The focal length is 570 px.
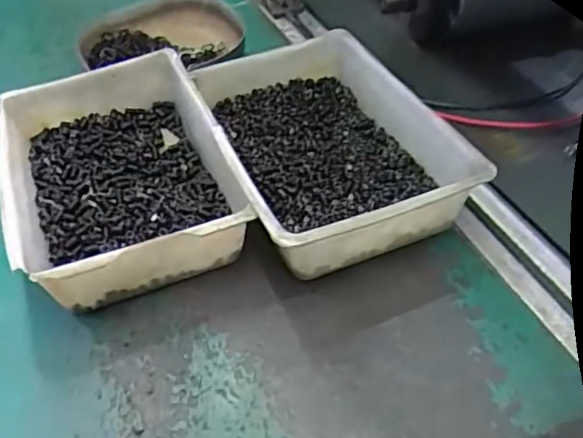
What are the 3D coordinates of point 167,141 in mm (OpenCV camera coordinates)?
(-95, -59, 438)

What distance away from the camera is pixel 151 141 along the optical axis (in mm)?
436

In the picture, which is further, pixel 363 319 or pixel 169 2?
pixel 169 2

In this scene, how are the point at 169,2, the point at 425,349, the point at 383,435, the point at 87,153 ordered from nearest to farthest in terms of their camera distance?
1. the point at 383,435
2. the point at 425,349
3. the point at 87,153
4. the point at 169,2

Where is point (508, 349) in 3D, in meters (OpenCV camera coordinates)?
(0.117, 0.071, 0.307)

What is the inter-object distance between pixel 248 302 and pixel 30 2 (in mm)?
476

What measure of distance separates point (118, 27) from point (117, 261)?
12.42 inches

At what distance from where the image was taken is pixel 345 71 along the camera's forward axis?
44.0cm

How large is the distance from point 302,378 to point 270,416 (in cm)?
2.7

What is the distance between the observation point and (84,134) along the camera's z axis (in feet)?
1.397

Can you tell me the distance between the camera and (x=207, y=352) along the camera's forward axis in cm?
31.9

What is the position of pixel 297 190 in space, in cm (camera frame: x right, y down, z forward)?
(0.4, -1.9, 36.8)

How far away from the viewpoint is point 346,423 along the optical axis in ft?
0.937

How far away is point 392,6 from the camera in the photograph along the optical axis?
1.655 feet

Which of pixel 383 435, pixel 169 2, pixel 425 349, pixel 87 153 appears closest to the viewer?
pixel 383 435

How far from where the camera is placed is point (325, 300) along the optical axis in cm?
33.8

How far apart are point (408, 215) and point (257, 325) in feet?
0.352

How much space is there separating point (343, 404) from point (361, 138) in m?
0.198

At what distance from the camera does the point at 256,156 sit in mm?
384

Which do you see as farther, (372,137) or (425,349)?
(372,137)

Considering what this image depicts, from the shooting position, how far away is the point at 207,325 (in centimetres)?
33.1

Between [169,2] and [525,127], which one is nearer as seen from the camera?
[525,127]

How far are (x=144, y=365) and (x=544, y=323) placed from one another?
0.224 metres
